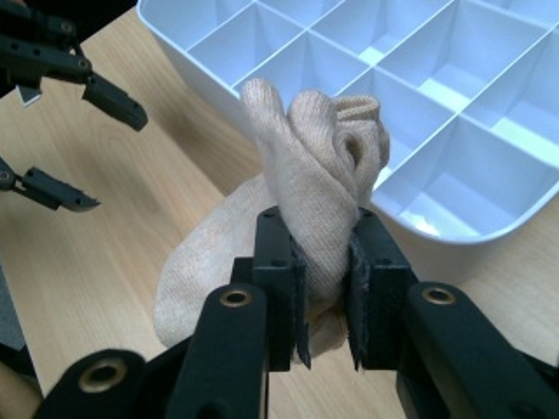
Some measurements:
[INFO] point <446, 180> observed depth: 0.241 meters.
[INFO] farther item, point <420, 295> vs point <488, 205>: Point <488, 205>.
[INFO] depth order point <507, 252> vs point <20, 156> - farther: Point <20, 156>.
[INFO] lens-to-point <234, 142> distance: 0.306 meters.
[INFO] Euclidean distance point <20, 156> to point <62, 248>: 0.131 meters.
